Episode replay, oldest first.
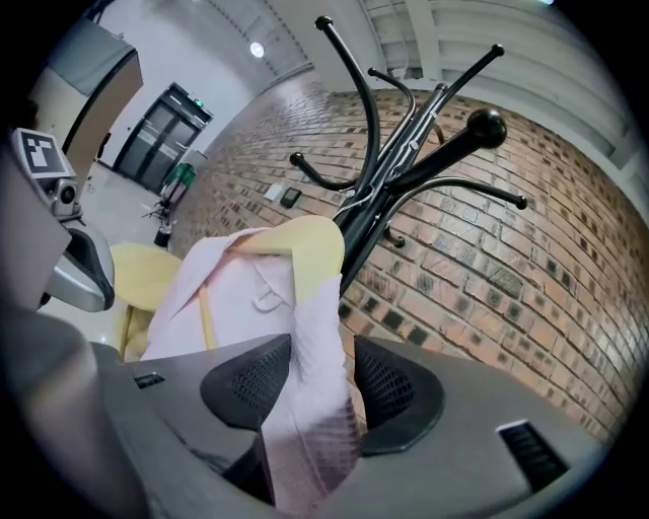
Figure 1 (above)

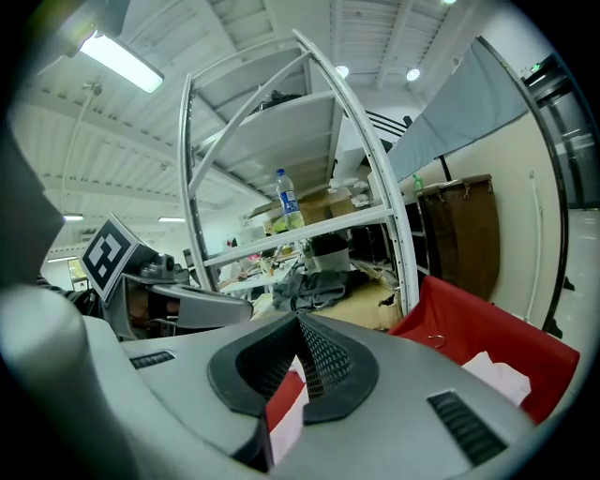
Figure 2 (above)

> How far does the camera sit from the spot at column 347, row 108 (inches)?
About 13.3 inches.
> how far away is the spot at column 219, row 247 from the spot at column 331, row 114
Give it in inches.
About 214.6 inches.
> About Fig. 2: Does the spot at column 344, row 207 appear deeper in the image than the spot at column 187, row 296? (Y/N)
Y.
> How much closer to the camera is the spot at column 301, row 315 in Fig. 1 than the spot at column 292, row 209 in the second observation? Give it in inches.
16.3 inches.
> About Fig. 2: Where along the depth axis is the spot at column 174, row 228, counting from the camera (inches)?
About 192.1 inches.
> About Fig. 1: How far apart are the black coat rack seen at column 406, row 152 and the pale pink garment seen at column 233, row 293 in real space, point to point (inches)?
About 9.5 inches.
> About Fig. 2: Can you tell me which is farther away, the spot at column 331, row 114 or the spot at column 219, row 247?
The spot at column 219, row 247.
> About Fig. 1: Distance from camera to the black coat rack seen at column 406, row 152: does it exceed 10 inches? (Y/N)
N.
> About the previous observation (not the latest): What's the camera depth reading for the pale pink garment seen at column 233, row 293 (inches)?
About 5.4 inches.
